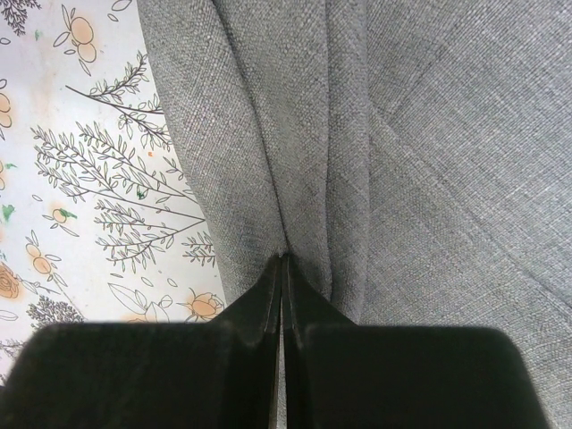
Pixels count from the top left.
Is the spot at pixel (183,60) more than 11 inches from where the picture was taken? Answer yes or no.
no
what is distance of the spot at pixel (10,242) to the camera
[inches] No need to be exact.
8 inches
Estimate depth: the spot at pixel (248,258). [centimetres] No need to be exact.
14 centimetres
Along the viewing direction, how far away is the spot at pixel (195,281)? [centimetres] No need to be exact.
18 centimetres
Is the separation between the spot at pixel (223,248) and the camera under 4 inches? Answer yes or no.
no
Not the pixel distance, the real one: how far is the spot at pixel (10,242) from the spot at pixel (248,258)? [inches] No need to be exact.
6 inches
